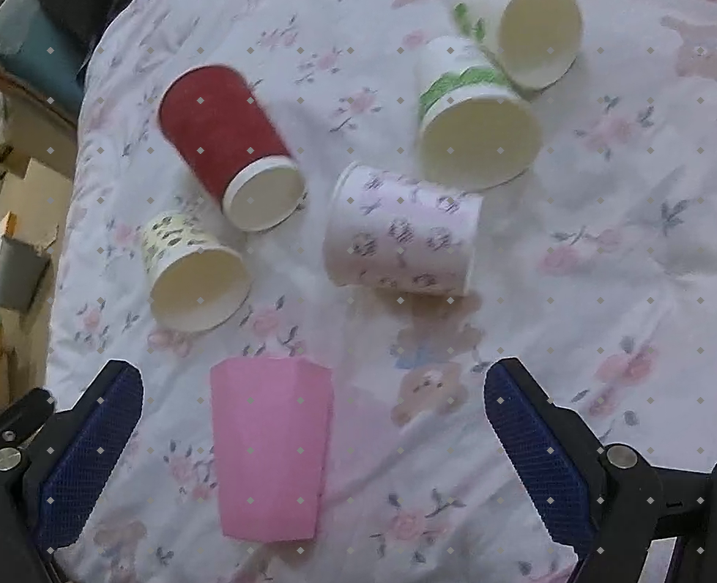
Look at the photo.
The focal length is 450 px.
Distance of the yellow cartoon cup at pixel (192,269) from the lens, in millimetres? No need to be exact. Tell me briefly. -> Its depth is about 275 millimetres.
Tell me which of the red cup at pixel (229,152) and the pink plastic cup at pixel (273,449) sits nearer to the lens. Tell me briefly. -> The pink plastic cup is closer.
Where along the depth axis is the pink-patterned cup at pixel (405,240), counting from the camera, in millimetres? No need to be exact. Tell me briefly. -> Depth: 213 millimetres.
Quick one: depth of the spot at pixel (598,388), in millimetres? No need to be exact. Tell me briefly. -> Depth: 194 millimetres.
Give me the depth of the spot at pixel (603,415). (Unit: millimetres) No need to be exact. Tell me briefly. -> Its depth is about 188 millimetres.
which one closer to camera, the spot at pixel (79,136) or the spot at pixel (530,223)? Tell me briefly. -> The spot at pixel (530,223) is nearer.
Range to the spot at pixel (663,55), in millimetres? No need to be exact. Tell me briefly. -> 212 millimetres or so.
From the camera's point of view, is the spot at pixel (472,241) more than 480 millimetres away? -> Nope
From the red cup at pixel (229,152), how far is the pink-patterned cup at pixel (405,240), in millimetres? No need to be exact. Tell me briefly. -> ~149 millimetres
